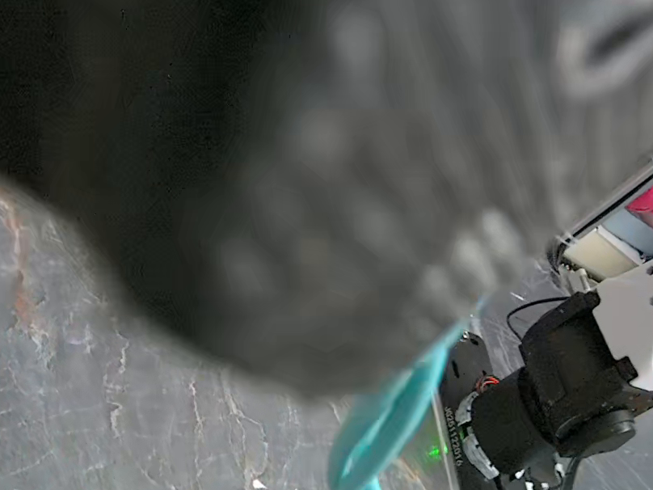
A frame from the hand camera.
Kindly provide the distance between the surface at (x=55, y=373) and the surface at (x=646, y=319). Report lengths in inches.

approximately 12.2 in

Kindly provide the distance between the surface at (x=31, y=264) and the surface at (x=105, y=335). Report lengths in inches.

approximately 1.9 in

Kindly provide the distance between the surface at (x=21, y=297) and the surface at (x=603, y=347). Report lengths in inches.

approximately 12.4 in

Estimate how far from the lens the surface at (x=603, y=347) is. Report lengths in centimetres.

approximately 30.8 cm

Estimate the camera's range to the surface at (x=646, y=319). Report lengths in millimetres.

approximately 288 mm

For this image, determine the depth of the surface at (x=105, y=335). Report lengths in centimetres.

approximately 29.1 cm

